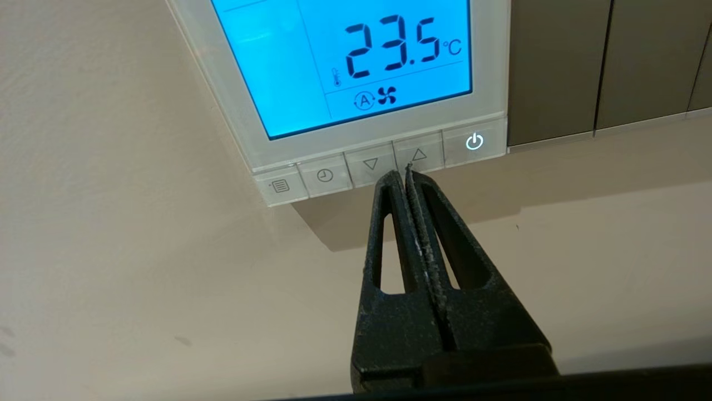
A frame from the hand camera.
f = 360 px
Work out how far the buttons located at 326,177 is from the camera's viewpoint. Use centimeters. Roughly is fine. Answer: 12 cm
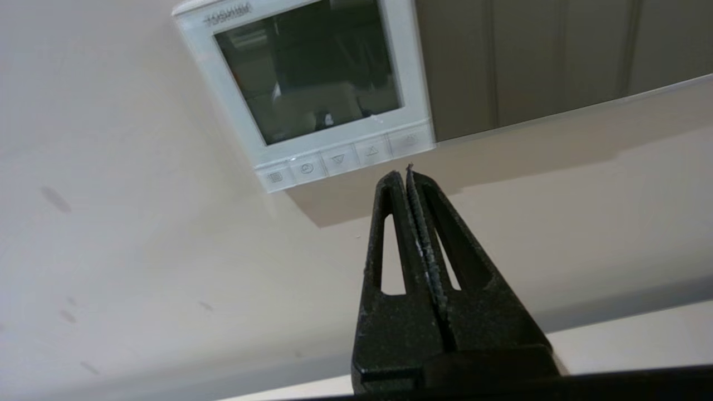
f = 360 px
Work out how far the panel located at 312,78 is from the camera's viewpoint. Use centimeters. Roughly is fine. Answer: 14 cm
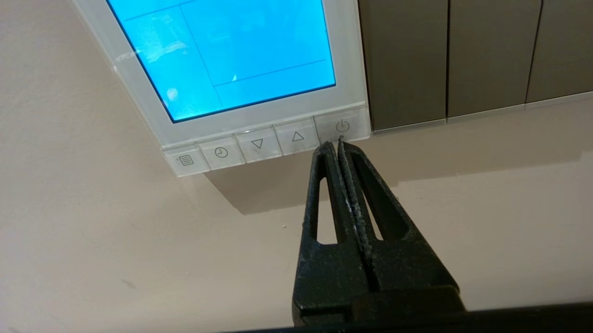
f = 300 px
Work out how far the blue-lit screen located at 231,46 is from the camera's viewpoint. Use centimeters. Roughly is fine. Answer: 10 cm
